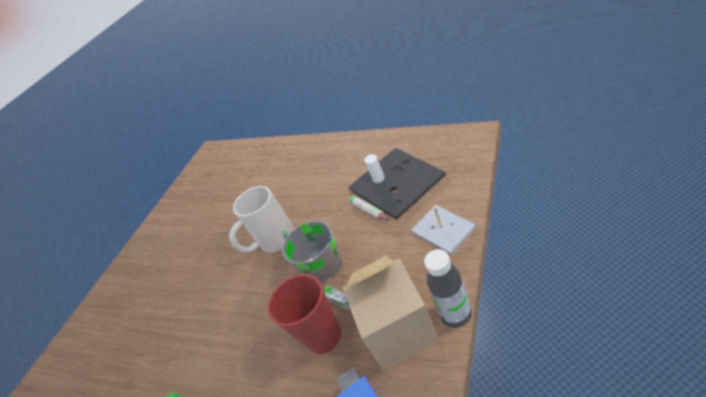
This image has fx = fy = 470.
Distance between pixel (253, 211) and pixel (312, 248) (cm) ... 14
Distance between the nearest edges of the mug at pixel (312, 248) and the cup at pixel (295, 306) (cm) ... 5
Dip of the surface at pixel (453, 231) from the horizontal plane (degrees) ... 1
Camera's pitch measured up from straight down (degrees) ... 49
